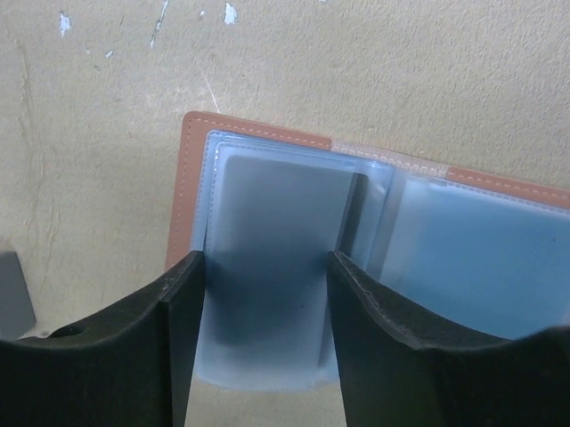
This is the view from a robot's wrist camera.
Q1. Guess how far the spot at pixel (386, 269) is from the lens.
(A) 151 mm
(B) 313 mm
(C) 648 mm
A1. (A) 151 mm

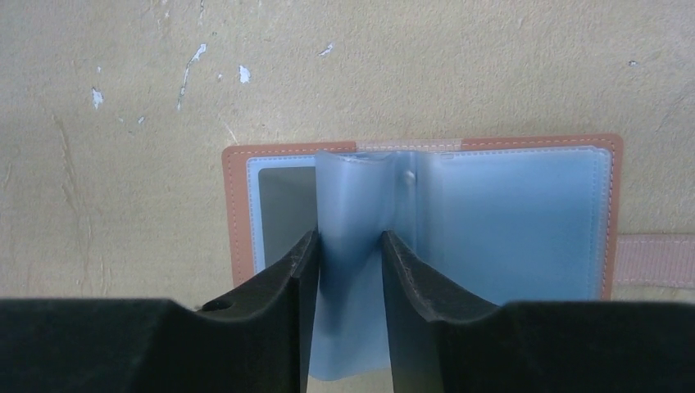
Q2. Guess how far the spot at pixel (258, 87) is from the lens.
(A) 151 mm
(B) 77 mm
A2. (A) 151 mm

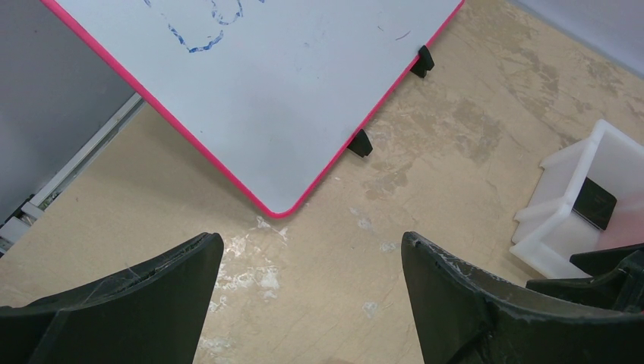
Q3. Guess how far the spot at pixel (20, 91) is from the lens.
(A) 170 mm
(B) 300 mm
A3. (B) 300 mm

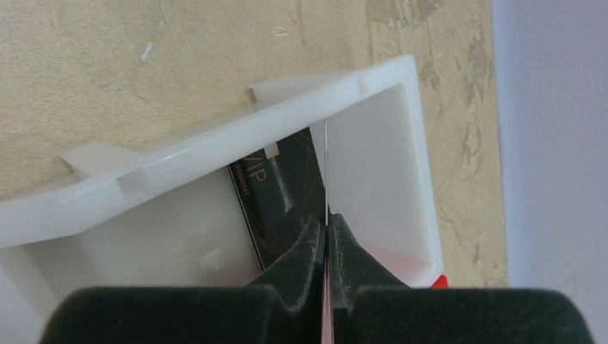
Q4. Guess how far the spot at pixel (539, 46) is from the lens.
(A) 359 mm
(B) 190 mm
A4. (A) 359 mm

